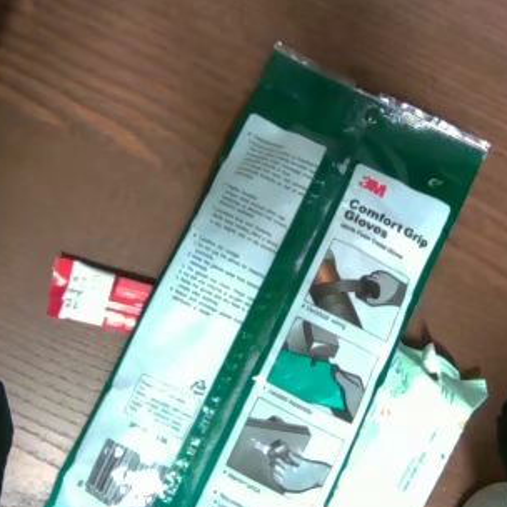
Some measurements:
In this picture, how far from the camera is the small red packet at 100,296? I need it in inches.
roughly 12.0 in
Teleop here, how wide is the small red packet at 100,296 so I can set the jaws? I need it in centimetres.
roughly 3.2 cm
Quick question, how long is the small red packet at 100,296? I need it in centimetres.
roughly 5.2 cm
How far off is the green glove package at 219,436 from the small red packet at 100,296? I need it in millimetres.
roughly 100 mm
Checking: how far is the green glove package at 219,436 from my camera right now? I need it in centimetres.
roughly 28.4 cm
